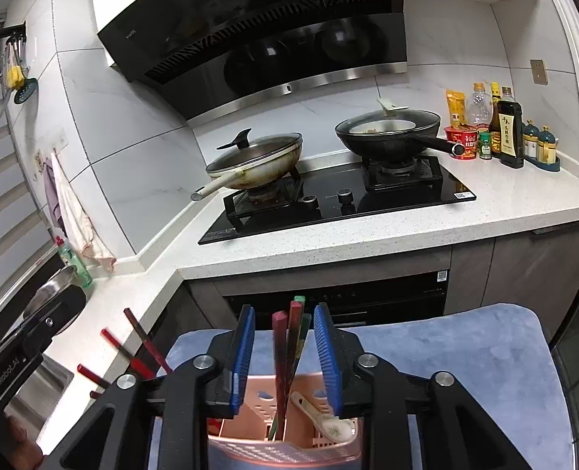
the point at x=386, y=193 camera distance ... 25.2 inches
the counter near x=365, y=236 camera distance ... 20.3 inches
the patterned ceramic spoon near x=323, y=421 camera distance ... 8.6 inches
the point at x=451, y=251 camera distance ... 19.3 inches
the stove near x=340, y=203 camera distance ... 25.1 inches
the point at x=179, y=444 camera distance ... 1.7 inches
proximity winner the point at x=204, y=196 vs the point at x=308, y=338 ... The point at x=308, y=338
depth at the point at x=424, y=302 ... 22.5 inches
